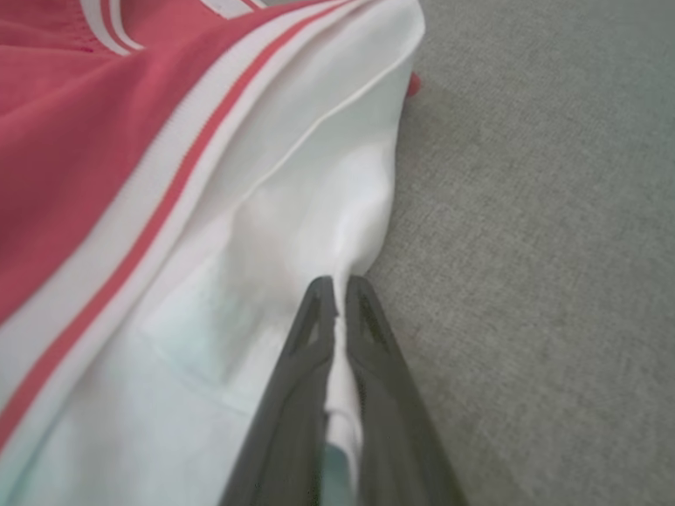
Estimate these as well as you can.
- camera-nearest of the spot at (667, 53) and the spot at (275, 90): the spot at (275, 90)
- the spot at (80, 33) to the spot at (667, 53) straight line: 0.245 m
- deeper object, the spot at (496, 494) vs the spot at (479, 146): the spot at (479, 146)
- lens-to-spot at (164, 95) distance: 0.112 m
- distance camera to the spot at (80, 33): 0.140 m
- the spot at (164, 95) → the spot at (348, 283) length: 0.070 m
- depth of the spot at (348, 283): 0.098 m
